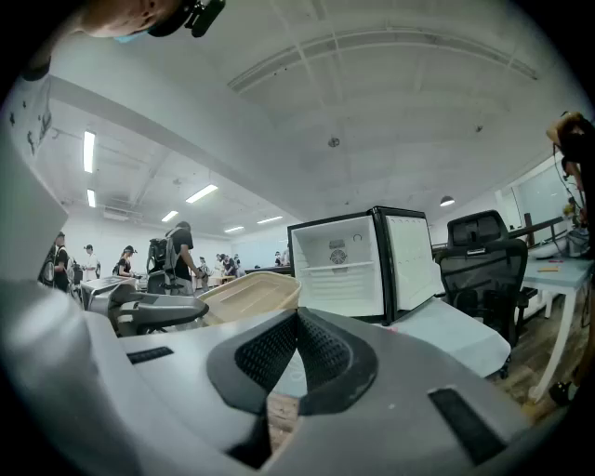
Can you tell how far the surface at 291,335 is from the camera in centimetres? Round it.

9

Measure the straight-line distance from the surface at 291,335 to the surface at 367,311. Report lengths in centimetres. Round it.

56

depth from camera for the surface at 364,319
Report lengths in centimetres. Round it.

50

